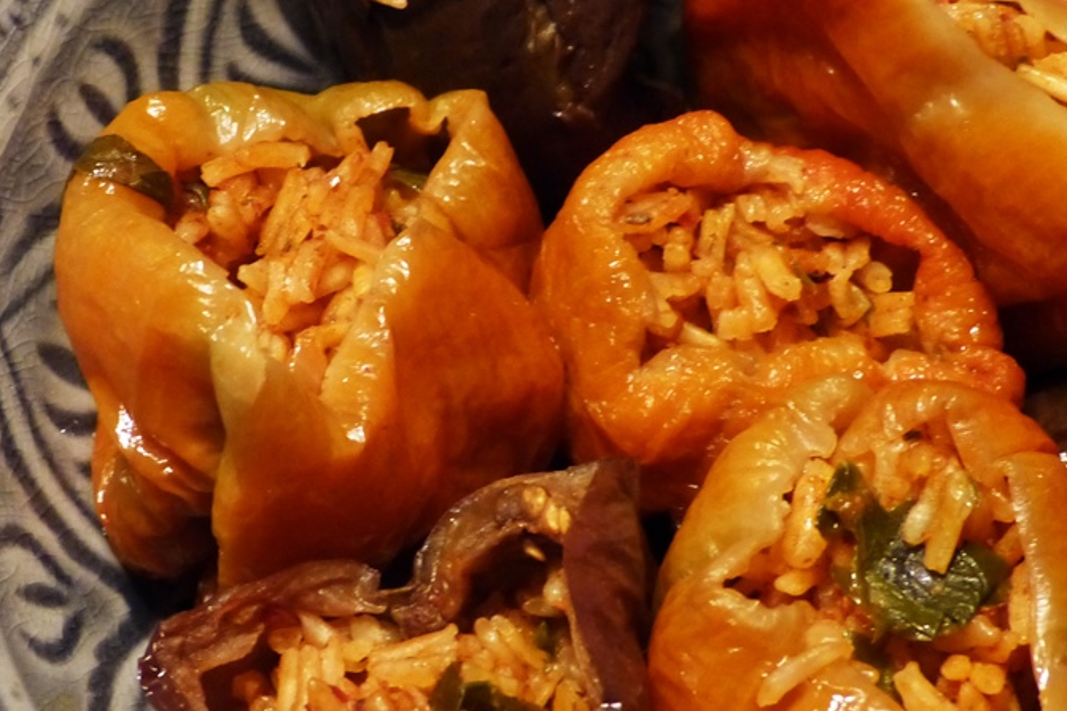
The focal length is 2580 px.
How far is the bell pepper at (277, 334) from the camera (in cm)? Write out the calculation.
Opposite edges: (72, 347), (556, 347)
Actual size ~ 6.1 cm
Size in the image = 556 - 72 = 484 px
Depth = focal length * actual size / size in the image = 2580 * 6.1 / 484 = 32.5 cm
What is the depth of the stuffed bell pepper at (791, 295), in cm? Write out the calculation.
Opposite edges: (572, 450), (998, 316)
Actual size ~ 5.7 cm
Size in the image = sqrt((998 - 572)**2 + (450 - 316)**2) = 447 px
Depth = focal length * actual size / size in the image = 2580 * 5.7 / 447 = 32.9 cm
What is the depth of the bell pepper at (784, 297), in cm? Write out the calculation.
Opposite edges: (571, 445), (997, 312)
Actual size ~ 5.7 cm
Size in the image = sqrt((997 - 571)**2 + (445 - 312)**2) = 446 px
Depth = focal length * actual size / size in the image = 2580 * 5.7 / 446 = 33.0 cm
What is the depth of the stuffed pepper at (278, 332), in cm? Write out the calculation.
Opposite edges: (69, 339), (553, 342)
Actual size ~ 6.1 cm
Size in the image = sqrt((553 - 69)**2 + (342 - 339)**2) = 484 px
Depth = focal length * actual size / size in the image = 2580 * 6.1 / 484 = 32.5 cm
